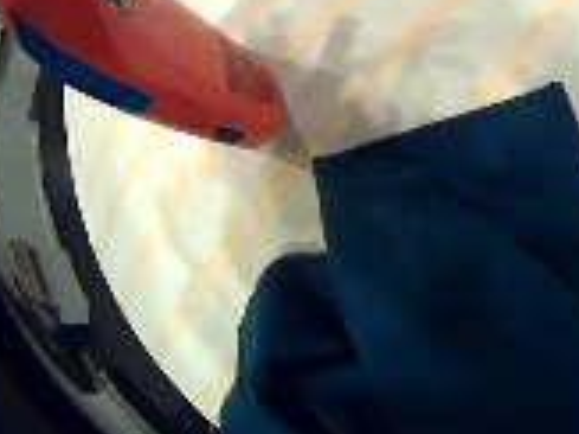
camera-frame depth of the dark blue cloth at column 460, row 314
Looks like 9.6 cm.

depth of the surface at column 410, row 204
Looks like 11.0 cm.

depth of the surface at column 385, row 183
Looks like 12.0 cm.

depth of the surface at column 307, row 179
Looks like 18.5 cm.

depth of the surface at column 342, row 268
Looks like 13.3 cm.

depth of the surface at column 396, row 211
Looks like 11.3 cm.

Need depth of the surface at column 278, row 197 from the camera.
The surface at column 278, row 197 sits about 19.7 cm away.

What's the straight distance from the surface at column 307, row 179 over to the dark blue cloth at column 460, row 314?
12.0 cm or so.

